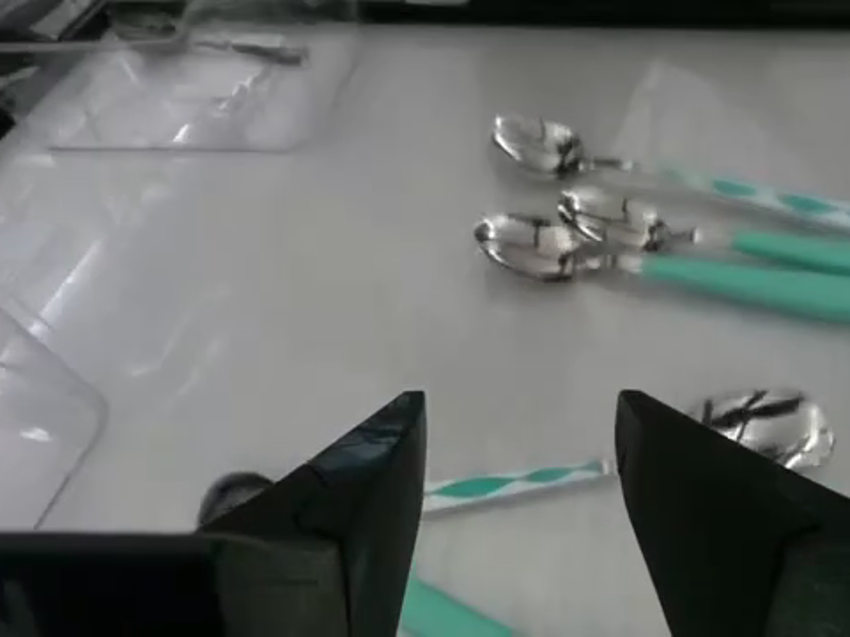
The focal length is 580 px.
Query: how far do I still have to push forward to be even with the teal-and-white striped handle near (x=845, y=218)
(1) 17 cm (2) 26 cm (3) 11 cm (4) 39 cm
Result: (1)
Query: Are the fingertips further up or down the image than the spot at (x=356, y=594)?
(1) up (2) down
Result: (1)
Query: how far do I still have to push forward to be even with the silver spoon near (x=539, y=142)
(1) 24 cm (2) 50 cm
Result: (1)
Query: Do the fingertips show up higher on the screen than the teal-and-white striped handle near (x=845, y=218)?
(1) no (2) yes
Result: (1)
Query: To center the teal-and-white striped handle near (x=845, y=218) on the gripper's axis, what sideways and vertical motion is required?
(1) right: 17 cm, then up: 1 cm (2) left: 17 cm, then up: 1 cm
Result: (1)
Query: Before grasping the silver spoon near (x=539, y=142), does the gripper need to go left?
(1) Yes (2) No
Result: (2)
